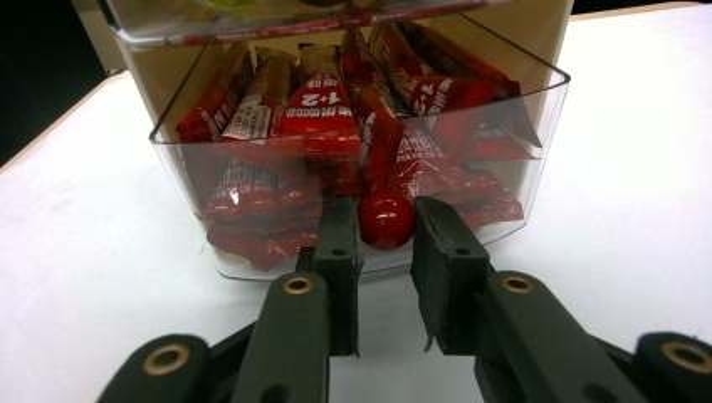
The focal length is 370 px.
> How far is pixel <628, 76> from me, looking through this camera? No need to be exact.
29 centimetres
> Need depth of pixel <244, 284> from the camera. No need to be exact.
16 centimetres
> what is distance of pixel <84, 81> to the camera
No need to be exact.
111 centimetres
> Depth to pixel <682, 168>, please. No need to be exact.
20 centimetres
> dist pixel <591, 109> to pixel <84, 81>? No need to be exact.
135 centimetres
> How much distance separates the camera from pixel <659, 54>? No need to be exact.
31 centimetres
